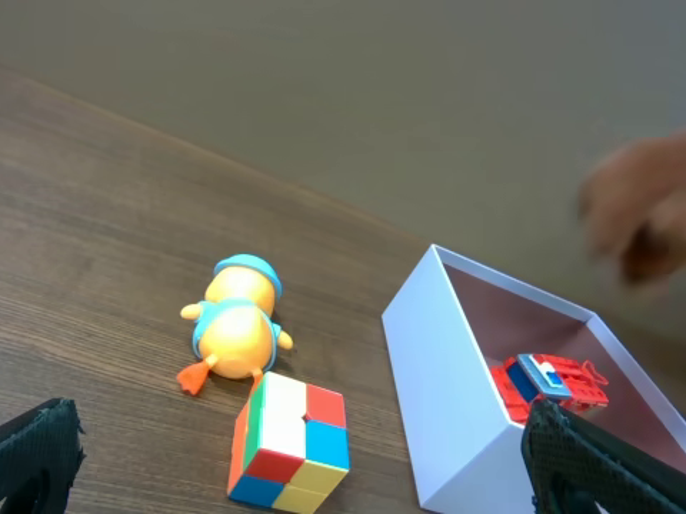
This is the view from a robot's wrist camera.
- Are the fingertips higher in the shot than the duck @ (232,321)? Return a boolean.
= false
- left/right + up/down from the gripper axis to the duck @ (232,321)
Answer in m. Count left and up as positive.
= (0.045, -0.093)
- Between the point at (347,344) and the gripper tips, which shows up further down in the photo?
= the gripper tips
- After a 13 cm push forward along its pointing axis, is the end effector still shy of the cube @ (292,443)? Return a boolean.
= false
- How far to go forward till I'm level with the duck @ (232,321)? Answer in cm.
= 17.5
